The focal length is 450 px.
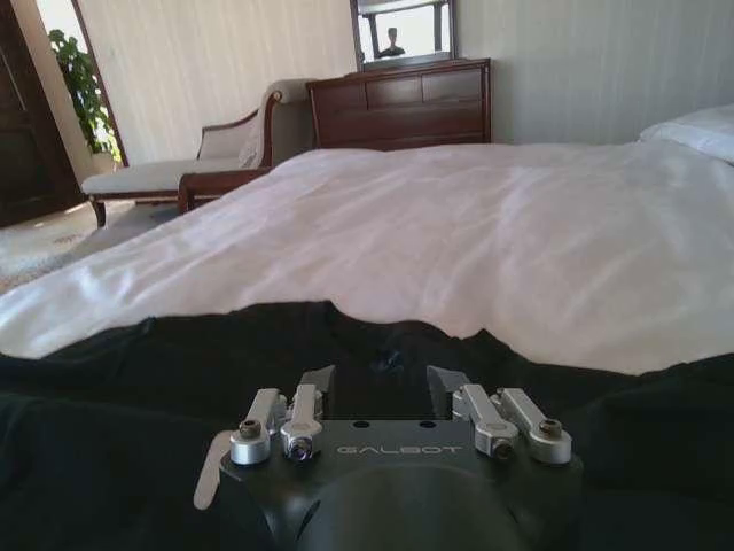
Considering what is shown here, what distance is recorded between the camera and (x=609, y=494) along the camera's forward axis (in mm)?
237

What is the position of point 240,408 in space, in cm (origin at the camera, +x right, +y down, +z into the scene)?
(-9.3, 9.9, 34.4)

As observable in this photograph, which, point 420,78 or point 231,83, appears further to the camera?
point 231,83

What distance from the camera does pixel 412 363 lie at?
36.3 cm

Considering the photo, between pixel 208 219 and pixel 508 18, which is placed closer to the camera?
pixel 208 219

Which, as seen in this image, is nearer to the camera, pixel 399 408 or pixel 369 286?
pixel 399 408

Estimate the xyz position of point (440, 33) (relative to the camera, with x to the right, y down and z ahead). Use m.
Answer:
(0.521, -1.608, 2.924)

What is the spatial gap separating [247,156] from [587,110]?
227.8 cm

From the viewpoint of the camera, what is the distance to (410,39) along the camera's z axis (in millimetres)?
2990

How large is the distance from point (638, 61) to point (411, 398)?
10.515 ft

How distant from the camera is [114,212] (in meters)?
3.892

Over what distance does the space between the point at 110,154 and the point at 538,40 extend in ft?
13.542

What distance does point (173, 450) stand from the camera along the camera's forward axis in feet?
0.912

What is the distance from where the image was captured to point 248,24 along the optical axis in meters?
3.283

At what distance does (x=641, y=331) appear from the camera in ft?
1.214

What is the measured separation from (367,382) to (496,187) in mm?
573

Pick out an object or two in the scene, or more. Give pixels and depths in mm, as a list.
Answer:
- black T-shirt [139, 380]: 368 mm
- white bed [482, 230]: 615 mm

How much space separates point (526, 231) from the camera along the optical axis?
0.582 metres
